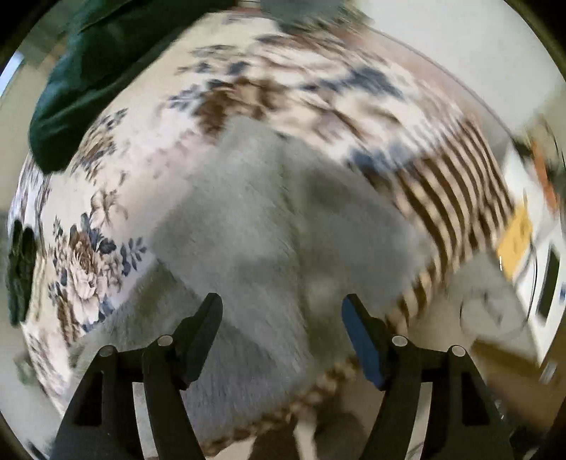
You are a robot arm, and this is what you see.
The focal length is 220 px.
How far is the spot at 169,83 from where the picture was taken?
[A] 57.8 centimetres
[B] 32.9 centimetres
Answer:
B
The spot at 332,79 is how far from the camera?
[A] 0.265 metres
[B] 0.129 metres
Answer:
A
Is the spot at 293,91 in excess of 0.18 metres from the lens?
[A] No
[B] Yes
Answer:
B
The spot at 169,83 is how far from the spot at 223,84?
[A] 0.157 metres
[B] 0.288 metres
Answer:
A
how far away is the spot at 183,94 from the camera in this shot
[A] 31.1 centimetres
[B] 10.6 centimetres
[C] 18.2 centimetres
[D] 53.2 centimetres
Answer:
A
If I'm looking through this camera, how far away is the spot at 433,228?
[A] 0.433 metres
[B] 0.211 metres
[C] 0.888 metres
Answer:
B
